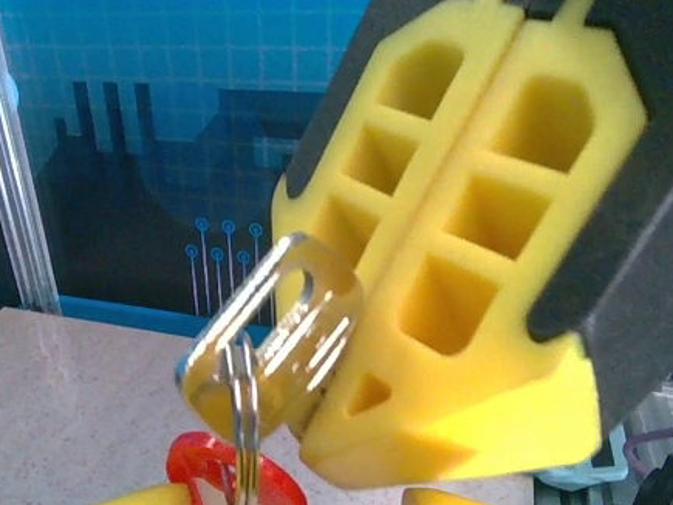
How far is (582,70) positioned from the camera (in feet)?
0.231

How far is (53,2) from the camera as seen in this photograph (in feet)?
2.261

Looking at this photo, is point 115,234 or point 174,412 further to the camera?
point 115,234

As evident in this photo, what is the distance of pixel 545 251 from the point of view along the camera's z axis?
2.64 inches

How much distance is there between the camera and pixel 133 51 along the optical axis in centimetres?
68.9

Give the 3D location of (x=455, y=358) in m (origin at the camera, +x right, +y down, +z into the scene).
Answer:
(0.014, 0.012, 0.070)

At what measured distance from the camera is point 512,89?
0.247 feet

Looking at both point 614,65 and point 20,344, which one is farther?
point 20,344

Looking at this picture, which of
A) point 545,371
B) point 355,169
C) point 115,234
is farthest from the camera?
point 115,234

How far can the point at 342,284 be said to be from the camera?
0.077m

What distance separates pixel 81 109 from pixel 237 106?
8.31 inches

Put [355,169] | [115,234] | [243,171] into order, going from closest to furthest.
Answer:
[355,169]
[243,171]
[115,234]

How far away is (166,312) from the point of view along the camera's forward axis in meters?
0.831

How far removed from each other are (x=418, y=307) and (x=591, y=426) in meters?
0.027

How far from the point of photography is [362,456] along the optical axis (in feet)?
0.255

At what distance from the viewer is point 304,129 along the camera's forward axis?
2.219 feet

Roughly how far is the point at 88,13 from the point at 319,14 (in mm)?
273

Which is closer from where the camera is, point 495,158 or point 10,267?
point 495,158

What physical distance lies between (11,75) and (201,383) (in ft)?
2.679

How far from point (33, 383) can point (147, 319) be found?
194 mm

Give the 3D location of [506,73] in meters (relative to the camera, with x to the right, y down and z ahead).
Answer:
(0.020, -0.021, 0.076)

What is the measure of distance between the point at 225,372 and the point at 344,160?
0.036m

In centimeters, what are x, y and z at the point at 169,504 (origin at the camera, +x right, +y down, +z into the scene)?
(-2.3, 3.4, 7.8)
